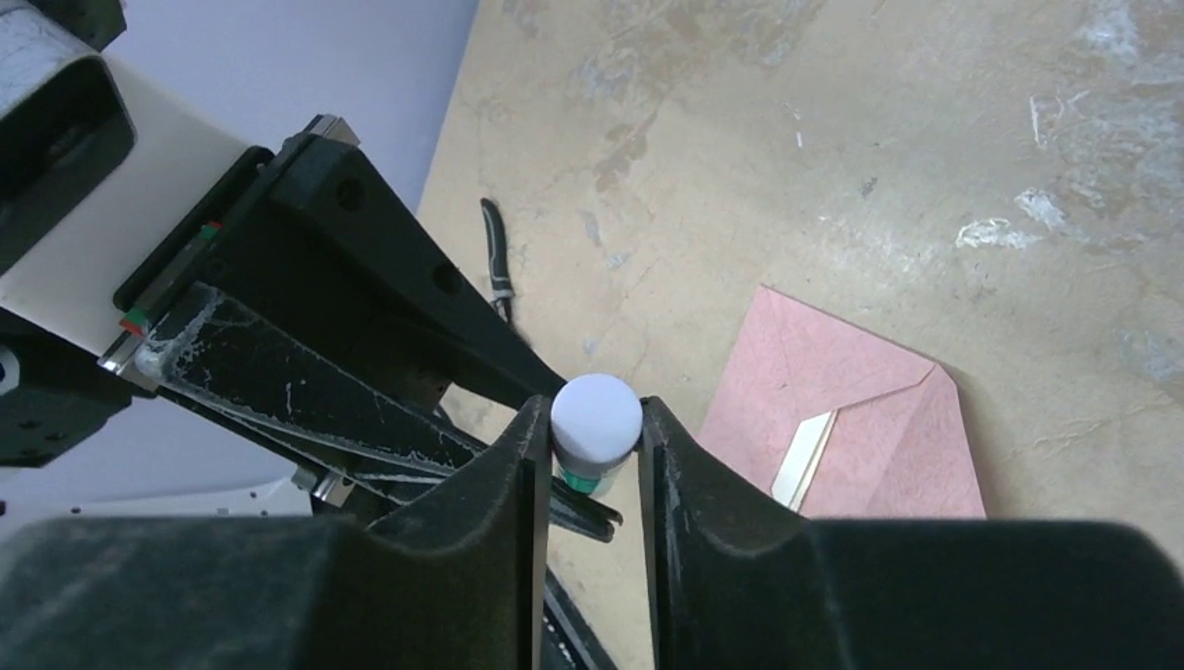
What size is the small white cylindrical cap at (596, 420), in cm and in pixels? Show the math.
Real size: about 2.2 cm
Edges: (591, 374), (603, 475)
Size in pixels = sqrt((603 - 591)^2 + (475 - 374)^2) = 102 px
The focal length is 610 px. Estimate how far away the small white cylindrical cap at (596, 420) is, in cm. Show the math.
Distance from the camera = focal length * real size / size in pixels = 610 * 2.2 / 102 = 13.2 cm
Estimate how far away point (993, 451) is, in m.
0.27
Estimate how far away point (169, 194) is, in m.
0.13
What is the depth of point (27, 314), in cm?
12.1
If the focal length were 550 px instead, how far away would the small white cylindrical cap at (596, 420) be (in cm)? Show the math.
Distance from the camera = focal length * real size / size in pixels = 550 * 2.2 / 102 = 11.9 cm
